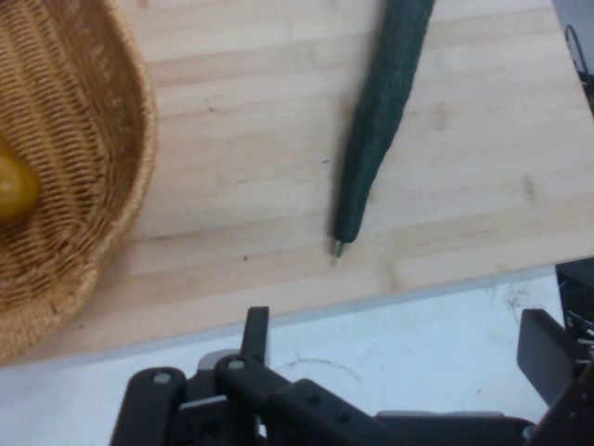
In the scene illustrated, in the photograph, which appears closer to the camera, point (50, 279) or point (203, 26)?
point (50, 279)

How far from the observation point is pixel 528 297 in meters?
0.416

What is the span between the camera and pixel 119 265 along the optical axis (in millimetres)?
403

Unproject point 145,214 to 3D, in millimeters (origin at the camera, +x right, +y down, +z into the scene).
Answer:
(-112, -6, 414)

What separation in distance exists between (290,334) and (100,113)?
8.22 inches

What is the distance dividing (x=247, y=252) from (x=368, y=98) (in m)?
0.152

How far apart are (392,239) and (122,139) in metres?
0.207

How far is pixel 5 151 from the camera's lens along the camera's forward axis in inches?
14.83

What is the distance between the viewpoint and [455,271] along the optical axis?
416 mm

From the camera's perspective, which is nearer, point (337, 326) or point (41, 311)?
point (41, 311)

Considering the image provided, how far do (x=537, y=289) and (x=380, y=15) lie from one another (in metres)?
0.253

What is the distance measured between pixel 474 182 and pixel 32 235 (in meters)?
0.325

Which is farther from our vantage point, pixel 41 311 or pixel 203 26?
pixel 203 26

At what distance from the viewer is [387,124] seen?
42.6 centimetres

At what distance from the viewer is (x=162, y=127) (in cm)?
43.3

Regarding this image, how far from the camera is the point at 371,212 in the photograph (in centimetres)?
42.5

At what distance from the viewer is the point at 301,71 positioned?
45.3 cm

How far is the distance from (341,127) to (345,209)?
0.071 metres

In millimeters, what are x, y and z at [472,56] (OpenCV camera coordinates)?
(144, -137, 466)

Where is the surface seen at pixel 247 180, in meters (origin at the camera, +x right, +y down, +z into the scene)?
(-0.038, -0.032, 0.426)

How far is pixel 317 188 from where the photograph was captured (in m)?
0.428
